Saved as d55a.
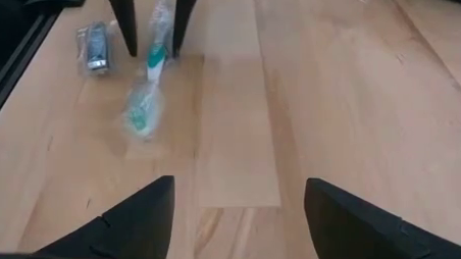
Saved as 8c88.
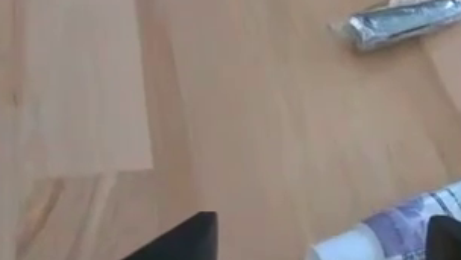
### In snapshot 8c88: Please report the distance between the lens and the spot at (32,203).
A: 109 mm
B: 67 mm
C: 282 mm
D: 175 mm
D: 175 mm

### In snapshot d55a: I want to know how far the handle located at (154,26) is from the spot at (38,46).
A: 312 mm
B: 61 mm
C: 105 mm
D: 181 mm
C: 105 mm

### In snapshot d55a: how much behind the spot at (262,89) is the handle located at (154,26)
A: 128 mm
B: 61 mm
B: 61 mm

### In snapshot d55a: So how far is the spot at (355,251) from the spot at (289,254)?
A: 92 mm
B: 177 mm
A: 92 mm

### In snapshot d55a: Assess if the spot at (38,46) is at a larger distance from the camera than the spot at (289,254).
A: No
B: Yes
B: Yes

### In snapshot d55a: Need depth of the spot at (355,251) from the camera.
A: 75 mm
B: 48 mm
A: 75 mm

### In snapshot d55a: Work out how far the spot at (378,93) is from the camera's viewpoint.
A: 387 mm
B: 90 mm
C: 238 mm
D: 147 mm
C: 238 mm

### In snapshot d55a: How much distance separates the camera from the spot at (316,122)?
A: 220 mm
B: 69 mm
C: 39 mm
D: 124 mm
A: 220 mm

